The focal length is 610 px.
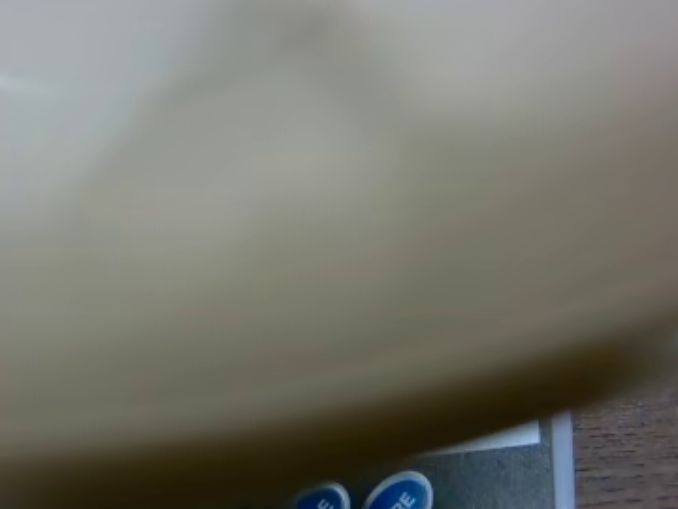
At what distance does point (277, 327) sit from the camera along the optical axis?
0.364 feet

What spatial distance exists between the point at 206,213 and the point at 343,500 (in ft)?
0.18

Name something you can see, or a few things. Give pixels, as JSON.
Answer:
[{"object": "blurred bowl wall", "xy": [217, 193]}]

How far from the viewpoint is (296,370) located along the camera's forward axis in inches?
4.41

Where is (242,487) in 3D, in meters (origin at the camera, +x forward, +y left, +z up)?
(0.106, 0.017, -0.041)

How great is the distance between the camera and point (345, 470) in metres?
0.10

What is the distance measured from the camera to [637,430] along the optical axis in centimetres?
14.0

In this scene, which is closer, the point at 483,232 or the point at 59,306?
the point at 59,306

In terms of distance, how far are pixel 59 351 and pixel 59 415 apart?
11 millimetres

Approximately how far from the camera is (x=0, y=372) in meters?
0.10

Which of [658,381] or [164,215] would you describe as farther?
[658,381]

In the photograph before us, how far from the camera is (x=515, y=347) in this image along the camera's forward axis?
0.13 m

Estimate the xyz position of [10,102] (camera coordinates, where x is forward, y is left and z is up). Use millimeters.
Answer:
(100, 57, 27)

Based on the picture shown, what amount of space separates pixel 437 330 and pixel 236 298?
0.04m

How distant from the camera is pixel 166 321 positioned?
105 mm

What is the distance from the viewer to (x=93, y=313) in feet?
0.33

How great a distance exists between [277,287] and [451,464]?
43 millimetres
